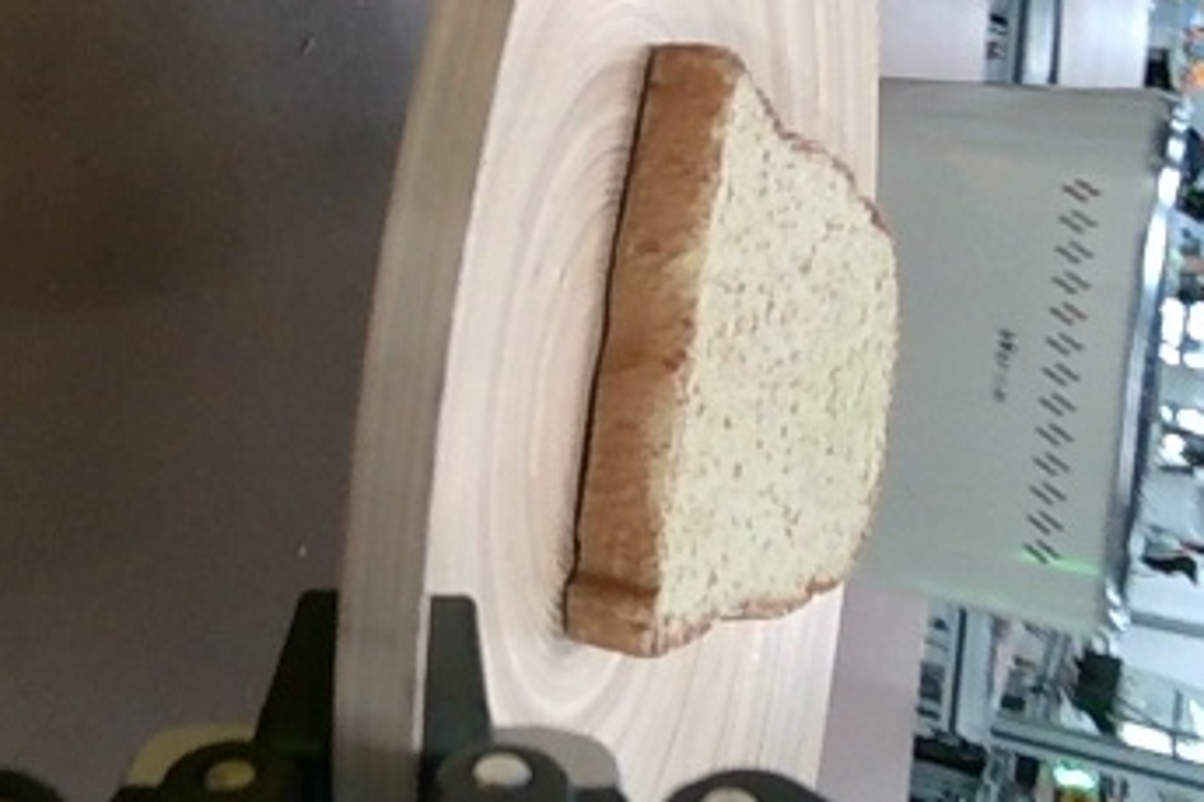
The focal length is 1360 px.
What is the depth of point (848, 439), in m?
0.341
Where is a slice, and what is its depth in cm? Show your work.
Location: (736, 432)
Opposite edges: (709, 629), (781, 126)
Size in pixels = √((781 − 709)² + (629 − 126)²) = 508 px
True size ≈ 10.3 cm
Distance = focal length × true size ÷ size in pixels = 1360 × 10.3 ÷ 508 = 27.6 cm
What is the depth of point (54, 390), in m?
0.252
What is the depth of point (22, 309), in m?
0.244
